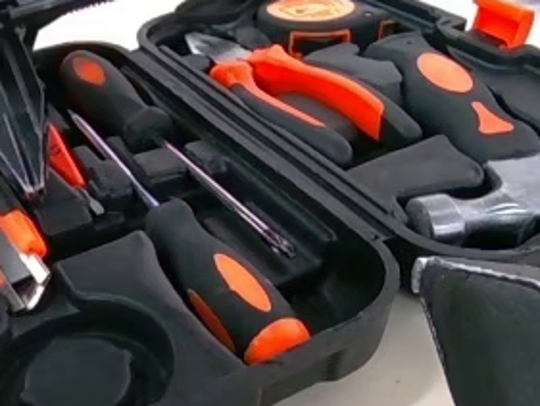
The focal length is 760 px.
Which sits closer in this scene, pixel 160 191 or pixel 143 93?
pixel 160 191

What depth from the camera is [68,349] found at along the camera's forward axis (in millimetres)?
224

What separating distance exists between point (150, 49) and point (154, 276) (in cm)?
17.2

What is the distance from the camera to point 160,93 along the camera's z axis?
355mm

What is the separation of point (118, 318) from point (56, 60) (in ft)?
0.628

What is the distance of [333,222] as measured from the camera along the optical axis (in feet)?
0.882

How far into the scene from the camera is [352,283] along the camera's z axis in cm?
25.7

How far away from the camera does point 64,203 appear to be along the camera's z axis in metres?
0.282

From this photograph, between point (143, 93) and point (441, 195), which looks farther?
point (143, 93)

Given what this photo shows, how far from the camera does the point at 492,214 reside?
10.96 inches

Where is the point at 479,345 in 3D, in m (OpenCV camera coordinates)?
(0.024, 0.017, 0.092)

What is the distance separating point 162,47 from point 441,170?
0.157 metres

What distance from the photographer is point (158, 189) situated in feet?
0.968

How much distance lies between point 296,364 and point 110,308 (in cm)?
6.3

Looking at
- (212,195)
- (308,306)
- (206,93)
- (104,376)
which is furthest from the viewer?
(206,93)

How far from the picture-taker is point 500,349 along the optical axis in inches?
3.43

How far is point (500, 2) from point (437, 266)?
1.028ft

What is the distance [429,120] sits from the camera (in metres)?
0.331

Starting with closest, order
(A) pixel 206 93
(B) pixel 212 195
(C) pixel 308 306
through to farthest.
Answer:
(C) pixel 308 306, (B) pixel 212 195, (A) pixel 206 93

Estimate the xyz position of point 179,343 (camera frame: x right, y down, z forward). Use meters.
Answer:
(-0.026, 0.041, 0.220)

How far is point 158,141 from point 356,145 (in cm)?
8.2

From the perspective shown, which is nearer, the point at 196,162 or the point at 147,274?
the point at 147,274

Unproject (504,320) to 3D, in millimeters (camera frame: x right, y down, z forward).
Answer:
(25, 13, 87)
